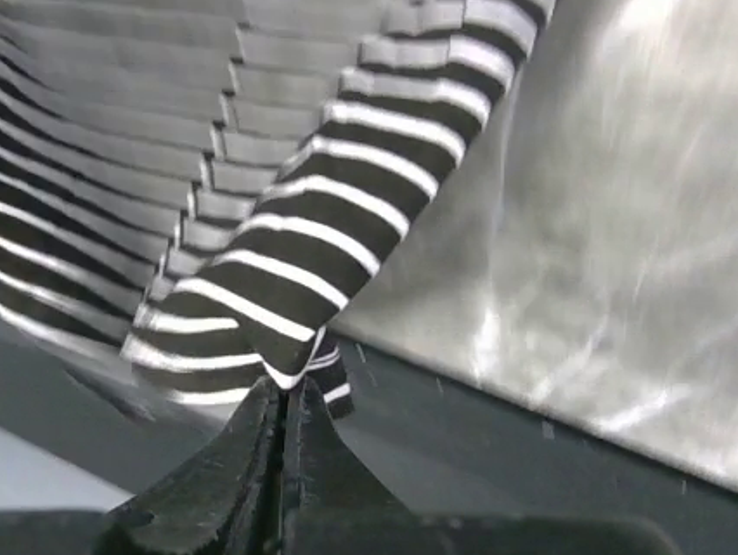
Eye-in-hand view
If you measured straight from the spot at (274, 16) to the spot at (359, 132) with a ruler, what would you get?
A: 98 millimetres
B: 61 millimetres
B
Which is closer: the spot at (596, 35), the spot at (64, 136)?
A: the spot at (596, 35)
B: the spot at (64, 136)
A
What's the z-distance of the spot at (359, 132) from the camera?
A: 300 millimetres
B: 162 millimetres
B
How far away from the viewer does the spot at (274, 16) sit?
A: 199 millimetres
B: 100 millimetres
A
Let me know the depth of the spot at (482, 391).
A: 447 millimetres
B: 225 millimetres
C: 160 millimetres
D: 317 millimetres
B
The spot at (388, 45) — depth?
A: 357 millimetres
B: 180 millimetres
B
How far does the spot at (650, 306) lie from the point of view of this shot?
A: 198 millimetres
B: 118 millimetres
A
